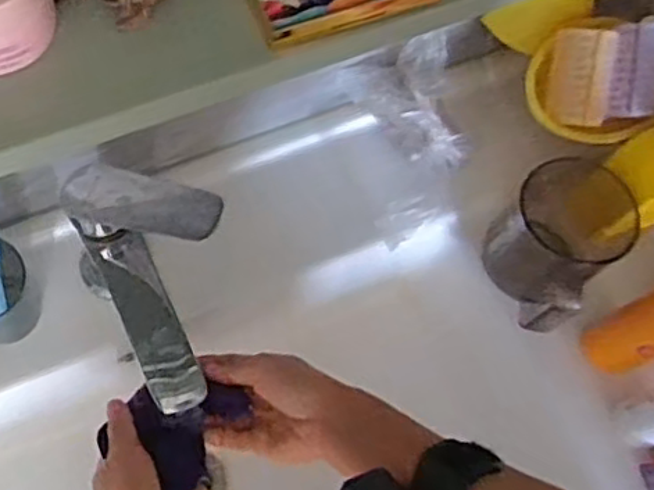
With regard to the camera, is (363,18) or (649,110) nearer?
(363,18)

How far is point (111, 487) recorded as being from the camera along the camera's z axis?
51.3 cm

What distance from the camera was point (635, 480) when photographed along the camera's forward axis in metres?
0.637

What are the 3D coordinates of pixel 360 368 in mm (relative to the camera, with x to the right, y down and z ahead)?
(27, 107, 712)

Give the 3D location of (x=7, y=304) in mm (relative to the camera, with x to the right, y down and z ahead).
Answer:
(-230, 44, 551)

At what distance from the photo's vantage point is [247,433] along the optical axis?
0.597m

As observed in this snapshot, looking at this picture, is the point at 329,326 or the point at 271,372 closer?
the point at 271,372

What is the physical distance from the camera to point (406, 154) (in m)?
0.670

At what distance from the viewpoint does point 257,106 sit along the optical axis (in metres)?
0.653

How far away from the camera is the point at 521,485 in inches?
18.52

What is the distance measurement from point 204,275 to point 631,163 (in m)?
0.351

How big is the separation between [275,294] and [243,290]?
0.029 m

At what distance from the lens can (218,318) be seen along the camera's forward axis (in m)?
0.707

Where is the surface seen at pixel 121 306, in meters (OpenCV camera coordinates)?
(-0.129, 0.039, 0.490)

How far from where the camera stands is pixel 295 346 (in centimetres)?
71.6

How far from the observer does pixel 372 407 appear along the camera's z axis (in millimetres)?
539

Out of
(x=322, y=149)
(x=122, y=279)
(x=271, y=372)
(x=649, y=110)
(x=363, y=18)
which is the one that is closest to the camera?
(x=363, y=18)

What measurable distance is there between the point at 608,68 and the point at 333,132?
0.708 feet

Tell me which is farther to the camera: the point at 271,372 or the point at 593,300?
the point at 593,300

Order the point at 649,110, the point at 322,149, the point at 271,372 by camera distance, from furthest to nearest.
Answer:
the point at 322,149 → the point at 649,110 → the point at 271,372

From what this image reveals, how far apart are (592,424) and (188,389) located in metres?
0.330

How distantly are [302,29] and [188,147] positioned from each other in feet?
1.183

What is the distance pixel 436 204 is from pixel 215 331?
221 mm
